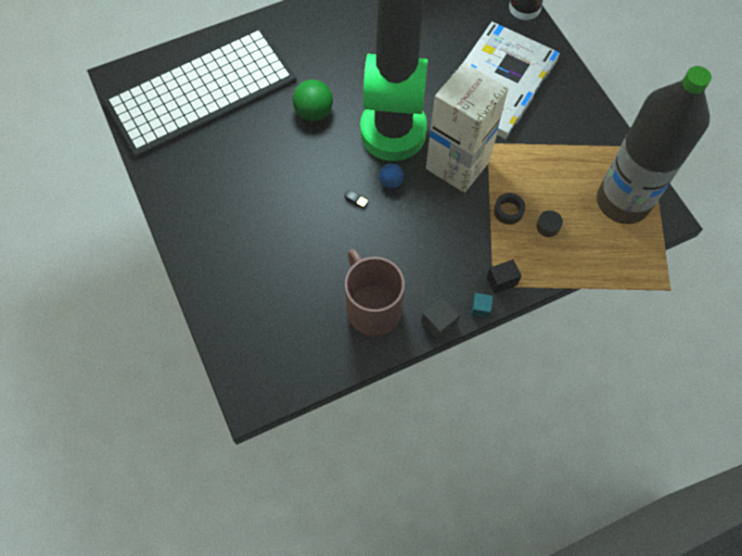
1. Estimate depth: the cylinder @ (549, 223). In metres, please. Digits only.
1.20
2. In this picture, how far from the camera is the bottle @ (656, 147)? In metres, please. Digits only.
1.04
3. Who's farther from the camera here, the USB stick @ (354, 198) or pixel (454, 377)?
pixel (454, 377)
4. Pixel (54, 417) — depth? In metres, please. Digits only.
1.86
5. Camera-to-pixel (12, 68) range? In metres, please. Digits only.
2.28
6. From where this photo was taken, how far away is pixel (498, 210)? In metres, please. Digits only.
1.21
7. Report the depth value at pixel (480, 300). In metres, please. Digits only.
1.14
8. In this photo, does pixel (697, 158) lie less than 1 m from the point the shot was taken from? Answer yes or no.
No
